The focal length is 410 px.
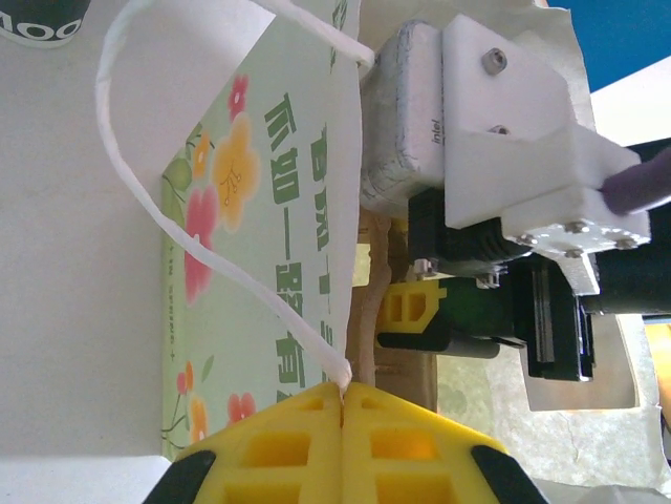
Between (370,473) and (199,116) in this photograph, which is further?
(199,116)

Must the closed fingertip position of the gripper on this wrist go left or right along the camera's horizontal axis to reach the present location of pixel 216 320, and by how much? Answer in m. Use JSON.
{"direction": "left", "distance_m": 0.058}

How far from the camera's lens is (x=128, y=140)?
0.314 m

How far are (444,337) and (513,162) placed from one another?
0.082 m

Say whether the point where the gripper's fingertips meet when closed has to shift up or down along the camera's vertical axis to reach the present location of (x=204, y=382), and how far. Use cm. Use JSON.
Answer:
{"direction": "down", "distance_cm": 3.1}

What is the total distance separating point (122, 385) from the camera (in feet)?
0.911

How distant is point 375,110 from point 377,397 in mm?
63

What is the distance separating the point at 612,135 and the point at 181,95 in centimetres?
59.5

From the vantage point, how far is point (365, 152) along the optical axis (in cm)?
9.7

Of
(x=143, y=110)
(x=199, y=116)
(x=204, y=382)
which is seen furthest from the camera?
(x=199, y=116)

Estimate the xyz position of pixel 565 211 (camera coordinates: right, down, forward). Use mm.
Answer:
(35, -6, 63)

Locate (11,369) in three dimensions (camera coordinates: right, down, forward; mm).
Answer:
(-195, 71, 245)

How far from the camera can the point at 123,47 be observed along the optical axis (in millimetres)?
325

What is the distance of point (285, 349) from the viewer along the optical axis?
0.134m

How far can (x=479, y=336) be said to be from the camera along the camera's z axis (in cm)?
13.5

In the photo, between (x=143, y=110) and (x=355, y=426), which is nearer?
(x=355, y=426)

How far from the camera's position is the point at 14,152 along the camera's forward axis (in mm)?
269

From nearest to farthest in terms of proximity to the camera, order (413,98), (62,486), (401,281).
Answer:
(413,98)
(401,281)
(62,486)

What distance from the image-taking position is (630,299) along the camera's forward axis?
12.4 cm

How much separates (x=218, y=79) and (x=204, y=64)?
1.6 cm

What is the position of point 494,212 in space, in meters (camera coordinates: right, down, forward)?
(0.028, -0.007, 0.074)

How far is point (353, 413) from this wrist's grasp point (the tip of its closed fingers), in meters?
0.019

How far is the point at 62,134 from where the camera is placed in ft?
0.943

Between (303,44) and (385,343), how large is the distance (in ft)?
0.362

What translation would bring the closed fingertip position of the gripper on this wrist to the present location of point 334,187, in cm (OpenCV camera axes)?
(-0.2, -5.1, 0.8)
